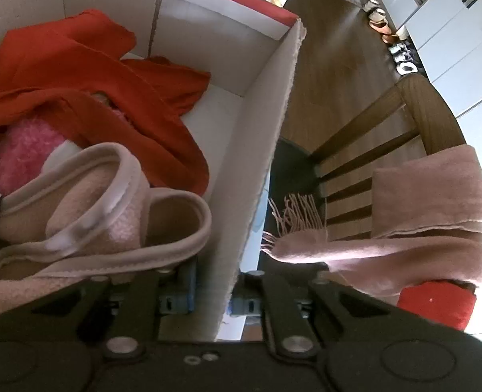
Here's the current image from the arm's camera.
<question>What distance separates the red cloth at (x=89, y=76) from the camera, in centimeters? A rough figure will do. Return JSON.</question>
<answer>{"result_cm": 17}</answer>
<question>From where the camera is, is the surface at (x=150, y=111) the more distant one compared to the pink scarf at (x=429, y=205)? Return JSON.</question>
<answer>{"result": false}</answer>
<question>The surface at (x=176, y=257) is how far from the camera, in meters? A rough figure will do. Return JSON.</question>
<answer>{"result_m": 0.10}</answer>
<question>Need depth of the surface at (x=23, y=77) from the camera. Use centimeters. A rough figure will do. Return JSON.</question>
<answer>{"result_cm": 14}</answer>
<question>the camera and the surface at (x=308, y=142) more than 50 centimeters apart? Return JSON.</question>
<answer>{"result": true}</answer>
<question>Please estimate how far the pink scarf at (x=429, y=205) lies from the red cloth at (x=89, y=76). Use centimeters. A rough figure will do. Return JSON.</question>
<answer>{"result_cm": 43}</answer>
